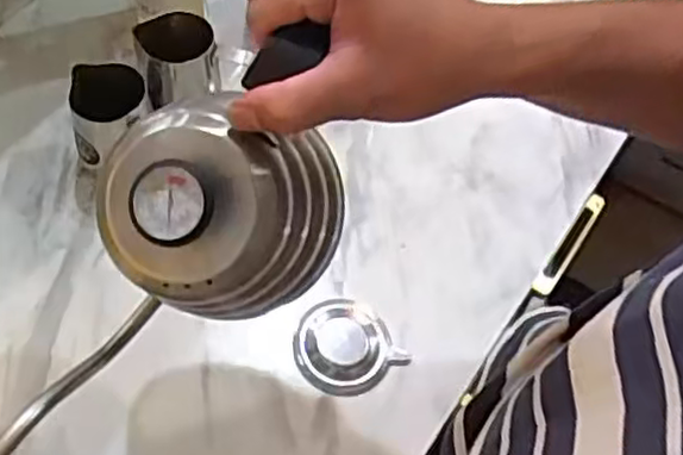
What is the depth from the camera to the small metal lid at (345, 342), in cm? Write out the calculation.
Edge pixels: (308, 309), (373, 388)
True size parallel to the image plane ≈ 7.9 cm
Size in pixels = √((373 − 308)² + (388 − 309)²) = 102 px
Focal length ≈ 790 px
Distance = focal length × true size / size in pixels = 790 × 7.9 / 102 = 61.2 cm
